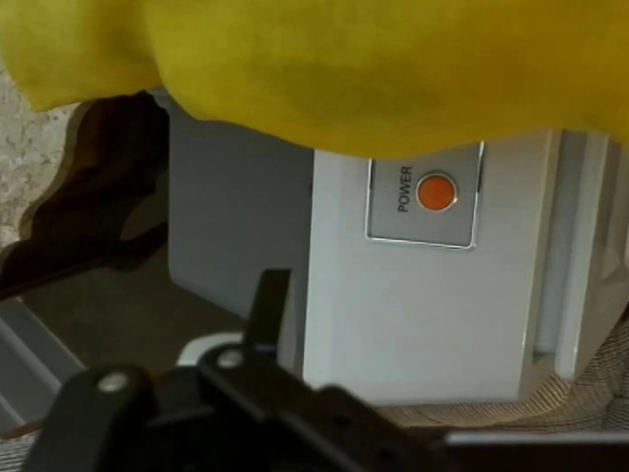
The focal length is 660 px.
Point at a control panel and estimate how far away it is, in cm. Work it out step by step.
Pixel: (413, 227)
Opposite edges: (368, 186), (478, 197)
Size in the image = sqrt((478 - 368)^2 + (197 - 186)^2) = 111 px
True size ≈ 4.8 cm
Depth = focal length * true size / size in the image = 660 * 4.8 / 111 = 28.5 cm
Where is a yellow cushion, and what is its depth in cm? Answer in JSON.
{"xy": [444, 12], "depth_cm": 15.8}
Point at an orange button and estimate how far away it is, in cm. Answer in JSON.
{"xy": [435, 193], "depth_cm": 28.3}
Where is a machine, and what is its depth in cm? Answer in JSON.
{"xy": [413, 317], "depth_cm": 30.1}
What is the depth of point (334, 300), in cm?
30.6
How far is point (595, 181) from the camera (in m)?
0.279
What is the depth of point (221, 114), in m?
0.215
